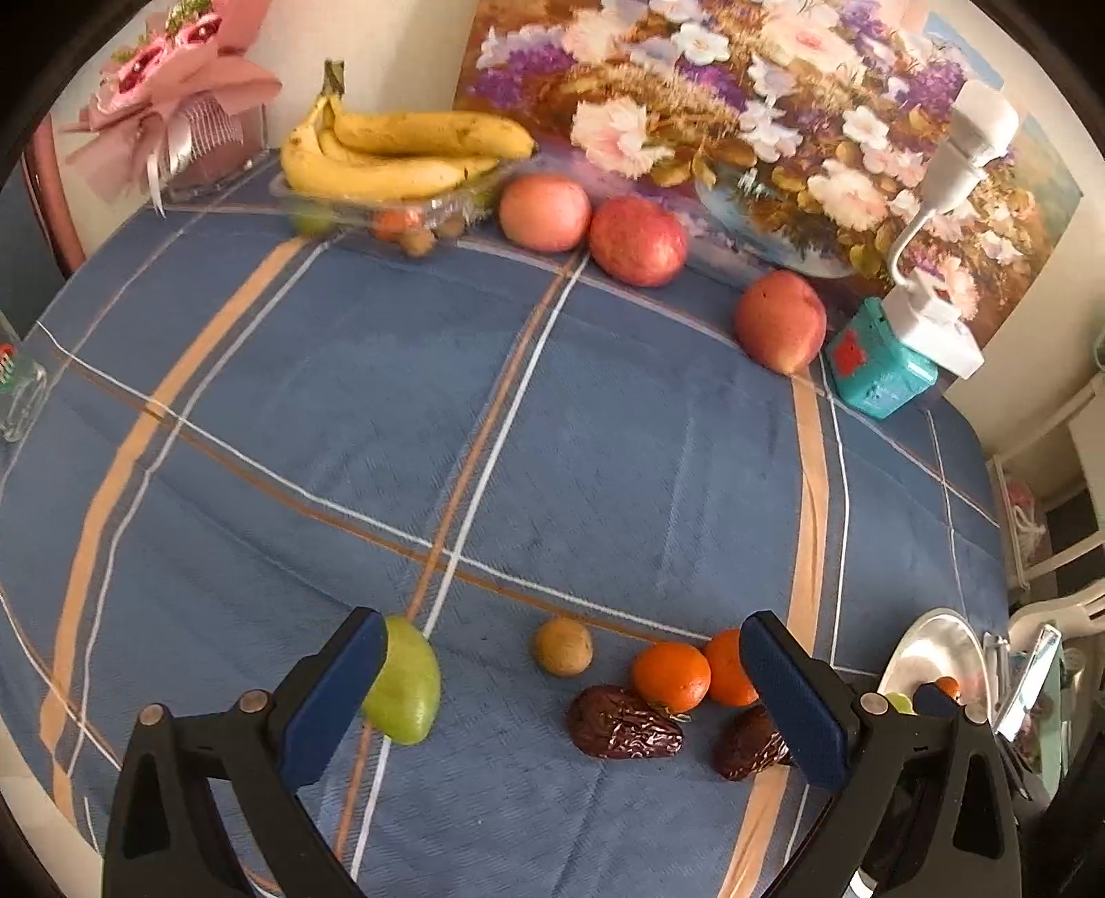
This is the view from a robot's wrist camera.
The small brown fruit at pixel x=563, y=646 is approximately 2.6 centimeters in width.
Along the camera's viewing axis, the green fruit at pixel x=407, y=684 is 13.8 centimeters out.
